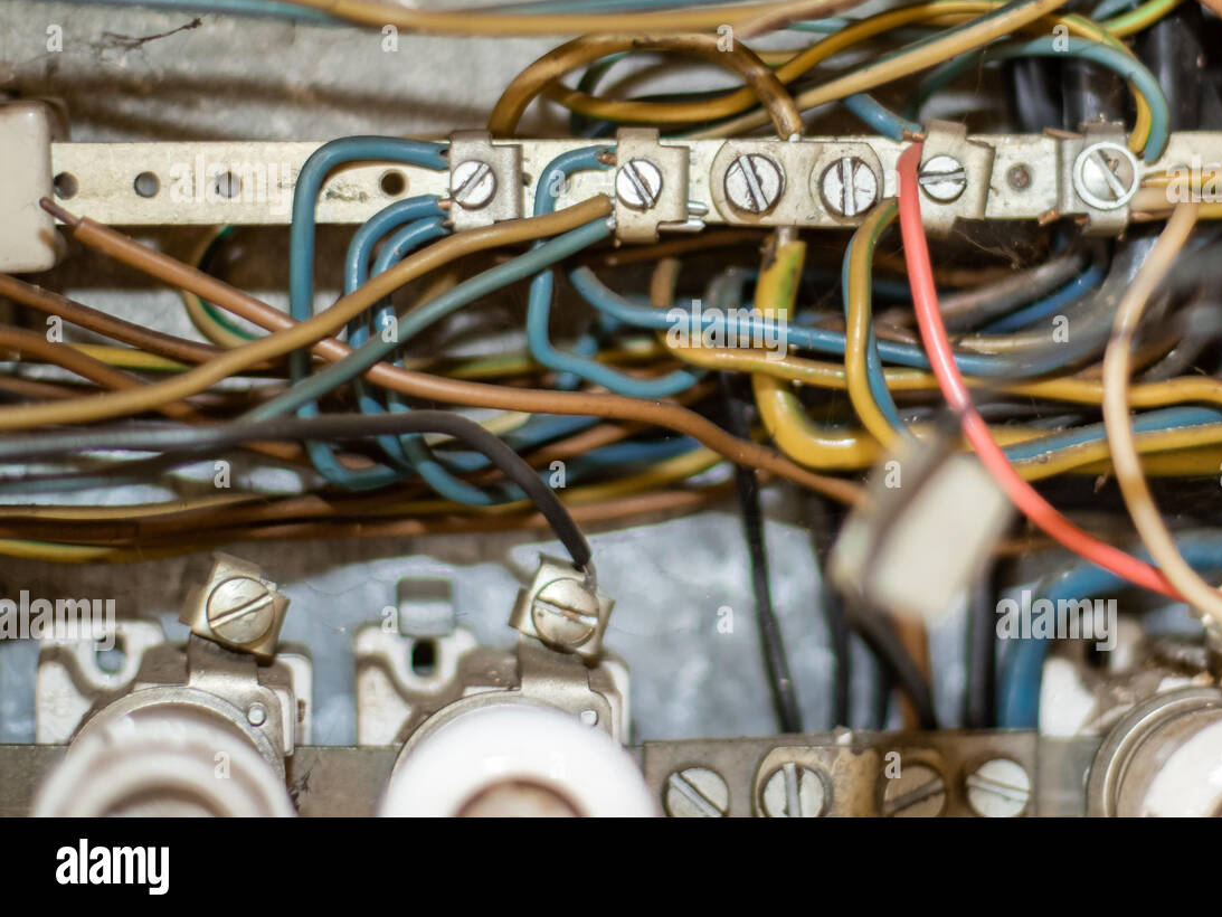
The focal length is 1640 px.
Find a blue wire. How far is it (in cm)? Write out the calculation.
Position in the image: (770, 330)
Edges: (579, 291), (1011, 374)
Size in the image = √((1011 - 579)² + (374 - 291)²) = 440 px
Actual size ≈ 6.2 cm
Depth = focal length × actual size / size in the image = 1640 × 6.2 / 440 = 23.1 cm
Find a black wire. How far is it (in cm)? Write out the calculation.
Position in the image: (760, 569)
Edges: (726, 371), (789, 733)
Size in the image = √((789 - 726)² + (733 - 371)²) = 367 px
Actual size ≈ 5.7 cm
Depth = focal length × actual size / size in the image = 1640 × 5.7 / 367 = 25.5 cm
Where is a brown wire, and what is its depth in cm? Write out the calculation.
Position in the image: (460, 385)
Edges: (76, 234), (861, 495)
Size in the image = √((861 - 76)² + (495 - 234)²) = 827 px
Actual size ≈ 11.4 cm
Depth = focal length × actual size / size in the image = 1640 × 11.4 / 827 = 22.6 cm
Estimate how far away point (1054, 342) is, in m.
0.23
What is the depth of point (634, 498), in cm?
25.2
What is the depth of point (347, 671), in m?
0.26
